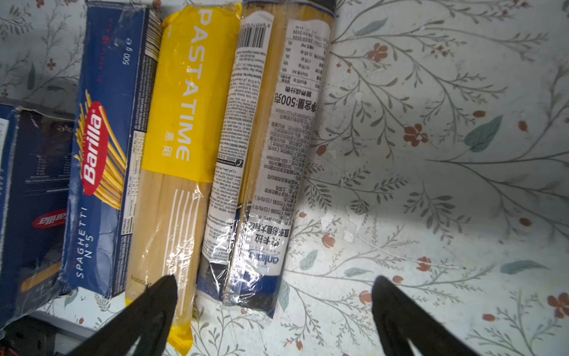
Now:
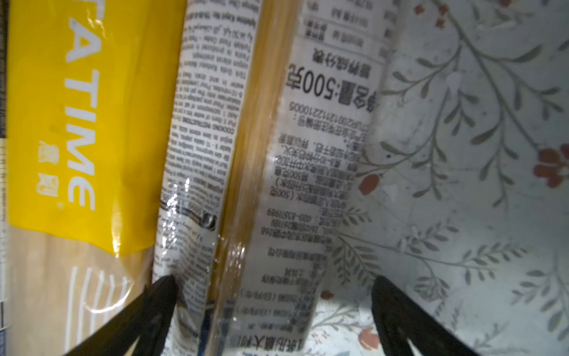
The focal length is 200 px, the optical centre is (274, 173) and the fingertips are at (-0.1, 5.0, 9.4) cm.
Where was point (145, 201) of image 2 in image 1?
[210, 158]
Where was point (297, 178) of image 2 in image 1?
[280, 141]
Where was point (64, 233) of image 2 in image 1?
[172, 173]
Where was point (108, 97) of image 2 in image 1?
[199, 109]
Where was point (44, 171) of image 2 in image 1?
[166, 144]
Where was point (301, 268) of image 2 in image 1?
[284, 186]
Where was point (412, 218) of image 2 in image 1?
[345, 167]
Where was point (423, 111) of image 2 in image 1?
[345, 111]
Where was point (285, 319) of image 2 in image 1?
[277, 215]
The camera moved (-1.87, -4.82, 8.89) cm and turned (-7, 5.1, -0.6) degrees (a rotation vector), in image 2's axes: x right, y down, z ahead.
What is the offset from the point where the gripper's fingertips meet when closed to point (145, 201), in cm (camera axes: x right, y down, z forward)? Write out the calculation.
Same point in image 1: (210, 158)
Lens distortion: small
With the camera's turn undone = (210, 158) rotated by (7, -5.1, 0.6) degrees = (189, 131)
Shift in y = 131 − 201 = -70 px
Pixels from centre = 131 − 173 = -42 px
Depth = (focal length × move down − pixels from centre × move ahead) / shift = (200 × (-4.82) − (-42) × 8.89) / (-70) = (-964 − (-373.38)) / (-70) = -590.62 / (-70) = 8.4 cm
Right of the camera = (x − centre x) × depth / focal length = (145 − 274) × 8.4 / 200 = -5.4 cm
Down from the camera = (y − centre y) × depth / focal length = (201 − 173) × 8.4 / 200 = 1.2 cm
From the fingertips = (right, down, depth) − fingertips = (-5.4, 1.2, 8.4) − (-0.1, 5.0, 9.4) = (-5.3, -3.8, -1.0) cm
Between the fingers? no
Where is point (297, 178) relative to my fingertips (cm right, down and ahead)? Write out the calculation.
Same point in image 1: (280, 141)
Lens distortion: small, but non-square pixels can throw off triangulation
Estimated depth ≈ 7.8 cm
Right of the camera = (x − centre x) × depth / focal length = (297 − 274) × 7.8 / 200 = 0.9 cm
Down from the camera = (y − centre y) × depth / focal length = (178 − 173) × 7.8 / 200 = 0.2 cm
From the fingertips = (right, down, depth) − fingertips = (0.9, 0.2, 7.8) − (-0.1, 5.0, 9.4) = (1.0, -4.8, -1.6) cm
Between the fingers? no
